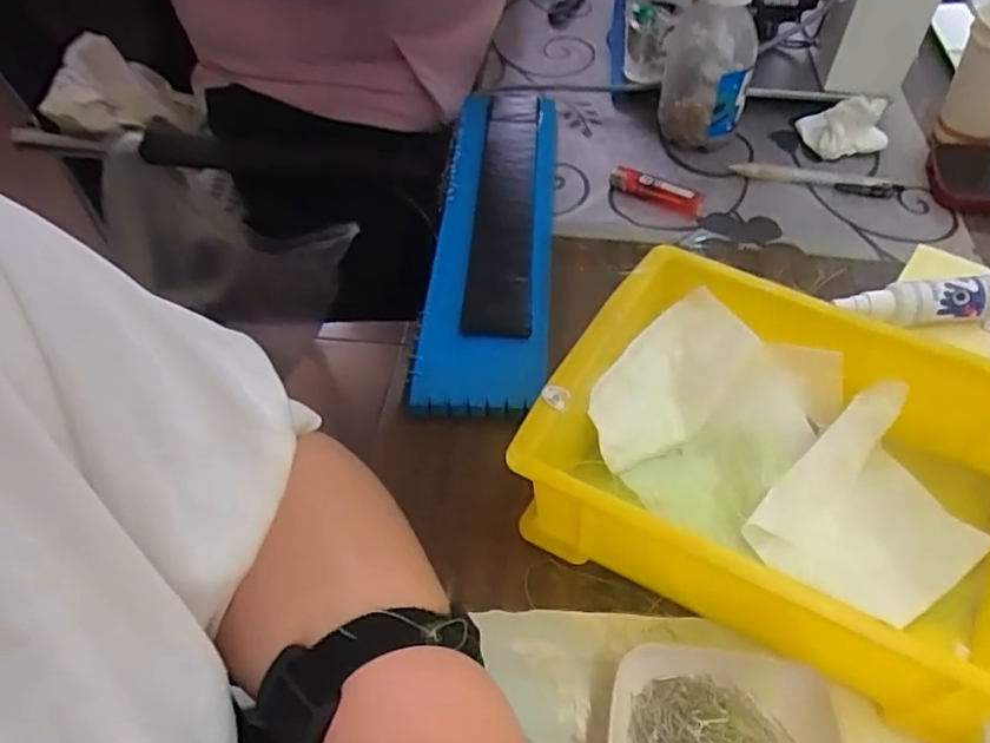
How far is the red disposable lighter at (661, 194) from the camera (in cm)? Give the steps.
Endpoints: (610, 174), (700, 207)
Physical span ≈ 7.7 cm
Span in pixels = √((700 - 610)² + (207 - 174)²) = 96 px
Focal length ≈ 690 px
Distance from the camera = focal length · physical span / span in pixels = 690 · 7.7 / 96 = 55.3 cm
